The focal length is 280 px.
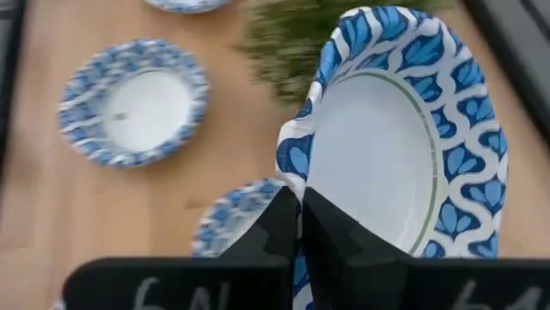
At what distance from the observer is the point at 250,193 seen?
310mm

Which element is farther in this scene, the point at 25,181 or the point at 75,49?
the point at 75,49

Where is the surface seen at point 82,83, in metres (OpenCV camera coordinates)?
(-0.256, -0.093, 0.368)

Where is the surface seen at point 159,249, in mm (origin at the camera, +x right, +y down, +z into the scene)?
(-136, 113, 329)

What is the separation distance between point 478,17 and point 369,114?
423 mm

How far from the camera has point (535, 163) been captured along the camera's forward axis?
1.134 ft

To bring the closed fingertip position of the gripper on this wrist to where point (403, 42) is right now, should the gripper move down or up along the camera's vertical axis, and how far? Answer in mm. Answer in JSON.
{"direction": "up", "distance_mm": 76}

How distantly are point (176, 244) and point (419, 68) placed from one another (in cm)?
30.6

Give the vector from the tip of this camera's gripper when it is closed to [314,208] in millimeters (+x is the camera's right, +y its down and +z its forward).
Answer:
(2, -1, -22)

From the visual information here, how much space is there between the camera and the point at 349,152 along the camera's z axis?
15.1 cm

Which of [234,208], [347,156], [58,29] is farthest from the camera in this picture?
[58,29]

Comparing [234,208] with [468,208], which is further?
[234,208]

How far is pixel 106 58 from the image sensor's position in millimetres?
373

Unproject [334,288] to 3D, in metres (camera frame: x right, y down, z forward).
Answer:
(0.015, 0.034, 0.069)

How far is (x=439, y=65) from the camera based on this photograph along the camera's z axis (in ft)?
0.509

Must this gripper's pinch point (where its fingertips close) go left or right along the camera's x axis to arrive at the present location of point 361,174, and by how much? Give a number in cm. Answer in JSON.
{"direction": "right", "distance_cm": 3.8}

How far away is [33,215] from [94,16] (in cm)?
33.5

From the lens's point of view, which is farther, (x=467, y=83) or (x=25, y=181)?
(x=25, y=181)

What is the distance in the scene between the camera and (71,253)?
0.331 meters

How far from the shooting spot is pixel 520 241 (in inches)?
12.35

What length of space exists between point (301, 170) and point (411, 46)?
0.325 feet

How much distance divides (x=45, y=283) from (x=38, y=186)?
125mm

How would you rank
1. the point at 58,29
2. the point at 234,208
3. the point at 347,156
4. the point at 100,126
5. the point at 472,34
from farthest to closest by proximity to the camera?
the point at 58,29 > the point at 472,34 > the point at 100,126 > the point at 234,208 > the point at 347,156

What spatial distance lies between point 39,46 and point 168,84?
25.8cm

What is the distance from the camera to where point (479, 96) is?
0.524 ft

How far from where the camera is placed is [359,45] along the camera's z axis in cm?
13.1

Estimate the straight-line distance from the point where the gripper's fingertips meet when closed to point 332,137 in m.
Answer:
0.049
